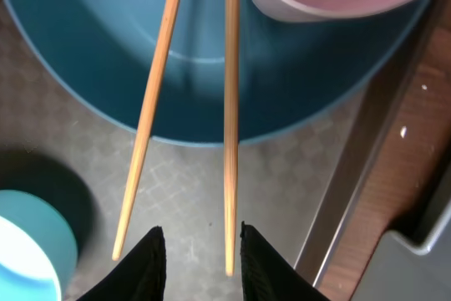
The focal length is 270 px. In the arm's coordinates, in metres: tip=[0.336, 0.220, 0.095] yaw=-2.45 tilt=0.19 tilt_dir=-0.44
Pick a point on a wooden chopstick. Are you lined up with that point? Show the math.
Wooden chopstick: pixel (148, 100)
Spot straight below the gripper: (209, 161)
Gap right in the image ≈ -0.029 m
Gap up in the image ≈ 0.046 m
Image right, in the arm's axes = (cos(yaw), sin(yaw)) = (cos(-2.45), sin(-2.45)) = (-0.770, -0.638)
Image up, in the arm's axes = (-sin(yaw), cos(yaw)) = (0.638, -0.770)
Move = gap right × image right + gap up × image up = -0.029 × (-0.770, -0.638) + 0.046 × (0.638, -0.770) = (0.052, -0.017) m
Goal = tip + move = (0.336, 0.220) + (0.052, -0.017) = (0.388, 0.203) m
Distance to move = √(0.052² + (-0.017)²) = 0.055 m
Lined up (within 0.02 m)? 0.055 ≥ 0.02, so no
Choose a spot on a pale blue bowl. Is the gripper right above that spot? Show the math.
Pale blue bowl: pixel (310, 62)
Spot straight below the gripper: (209, 161)
Gap right in the image ≈ 0.058 m
Gap up in the image ≈ 0.067 m
Image right, in the arm's axes = (cos(yaw), sin(yaw)) = (cos(-2.45), sin(-2.45)) = (-0.770, -0.638)
Image up, in the arm's axes = (-sin(yaw), cos(yaw)) = (0.638, -0.770)
Move = gap right × image right + gap up × image up = 0.058 × (-0.770, -0.638) + 0.067 × (0.638, -0.770) = (-0.002, -0.089) m
Goal = tip + move = (0.336, 0.220) + (-0.002, -0.089) = (0.334, 0.131) m
Distance to move = √((-0.002)² + (-0.089)²) = 0.089 m
Lined up (within 0.02 m)? 0.089 ≥ 0.02, so no
